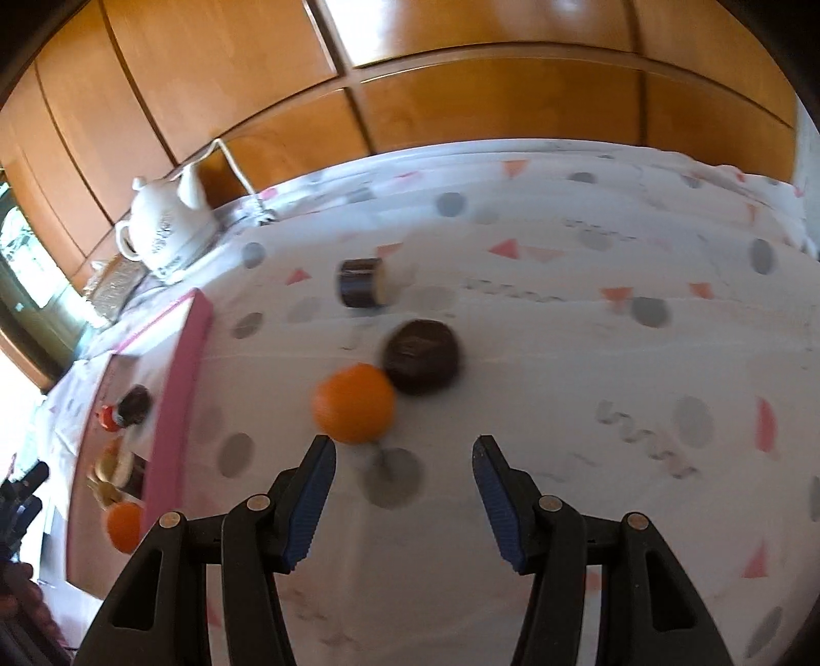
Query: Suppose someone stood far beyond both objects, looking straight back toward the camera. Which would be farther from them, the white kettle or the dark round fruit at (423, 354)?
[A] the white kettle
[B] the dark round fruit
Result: [B]
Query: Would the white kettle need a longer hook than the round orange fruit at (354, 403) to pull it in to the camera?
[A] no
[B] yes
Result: [B]
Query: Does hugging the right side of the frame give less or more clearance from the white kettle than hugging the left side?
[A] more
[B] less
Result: [A]
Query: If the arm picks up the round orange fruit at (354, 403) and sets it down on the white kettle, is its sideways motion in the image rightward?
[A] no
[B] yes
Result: [A]
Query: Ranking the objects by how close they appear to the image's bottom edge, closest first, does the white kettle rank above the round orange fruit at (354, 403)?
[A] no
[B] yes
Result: [A]
